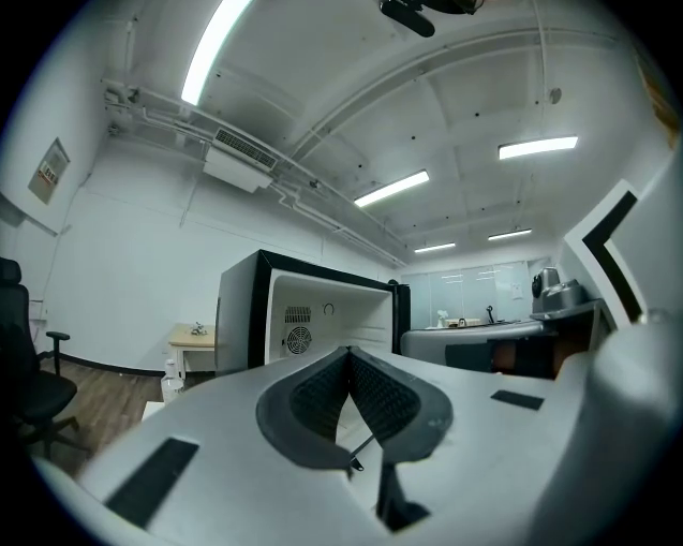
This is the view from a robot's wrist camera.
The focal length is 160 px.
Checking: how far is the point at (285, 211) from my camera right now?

2.70 m

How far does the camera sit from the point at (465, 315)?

4.00 m

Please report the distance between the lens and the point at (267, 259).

0.20 m

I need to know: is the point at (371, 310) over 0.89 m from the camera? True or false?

False

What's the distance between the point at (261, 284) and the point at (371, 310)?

0.37 m

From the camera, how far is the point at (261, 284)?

0.19 m

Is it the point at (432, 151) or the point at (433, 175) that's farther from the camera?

The point at (433, 175)

